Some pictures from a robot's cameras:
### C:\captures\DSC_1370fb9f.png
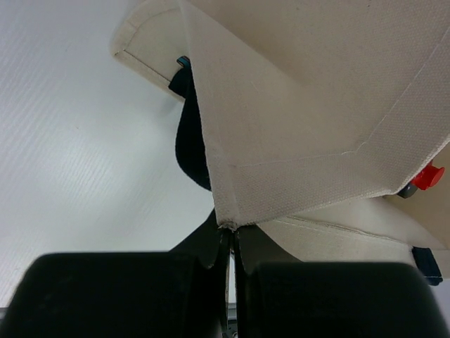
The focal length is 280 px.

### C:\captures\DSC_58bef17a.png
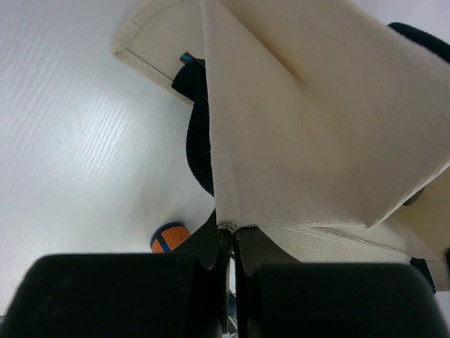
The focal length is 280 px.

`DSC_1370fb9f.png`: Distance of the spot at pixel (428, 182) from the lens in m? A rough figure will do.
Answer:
It's roughly 0.24 metres from the lens.
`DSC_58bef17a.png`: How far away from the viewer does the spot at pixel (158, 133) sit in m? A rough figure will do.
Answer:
The depth is 0.29 metres.
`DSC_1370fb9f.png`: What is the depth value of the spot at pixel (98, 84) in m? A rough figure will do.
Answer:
Around 0.24 metres.
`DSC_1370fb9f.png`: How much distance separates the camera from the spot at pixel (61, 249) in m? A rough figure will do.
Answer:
Looks like 0.30 metres.
